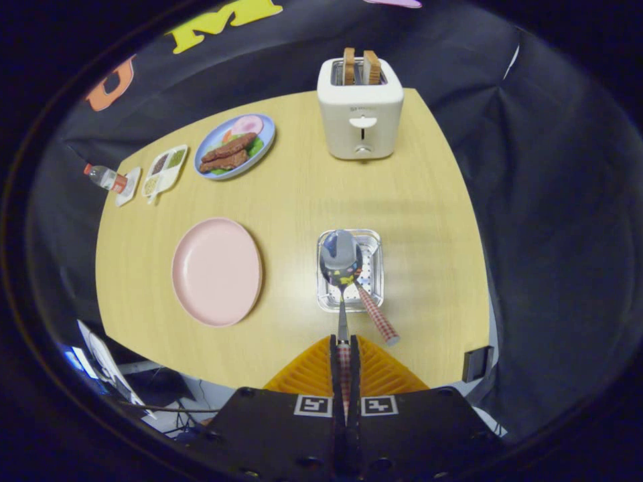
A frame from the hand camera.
Q1. The counter at column 292, row 167: more than 67 centimetres from the lens or not? Write 1 for yes and 0 for no.
A1. 0

Q2. What's the camera's distance to the spoon at column 340, row 258? Answer in a sentence.
A2. Seen from the camera, the spoon at column 340, row 258 lies at a depth of 17.2 centimetres.

Q3. Which is closer to where the photo was taken from, the spot at pixel column 201, row 300 or the white toaster at column 360, row 117? Answer in a sentence.
A3. Of the spot at pixel column 201, row 300 and the white toaster at column 360, row 117, the camera is closer to the white toaster at column 360, row 117.

